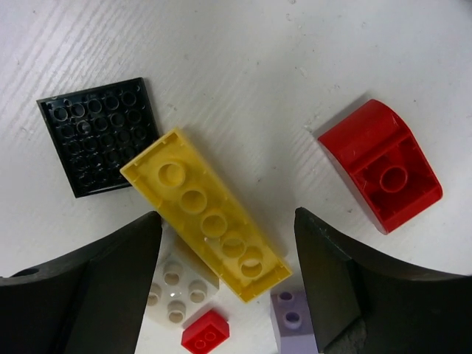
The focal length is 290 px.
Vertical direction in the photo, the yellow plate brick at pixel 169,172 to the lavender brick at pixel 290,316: down.
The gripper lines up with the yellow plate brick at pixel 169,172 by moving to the left.
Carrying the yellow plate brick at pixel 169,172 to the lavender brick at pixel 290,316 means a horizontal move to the right in the frame.
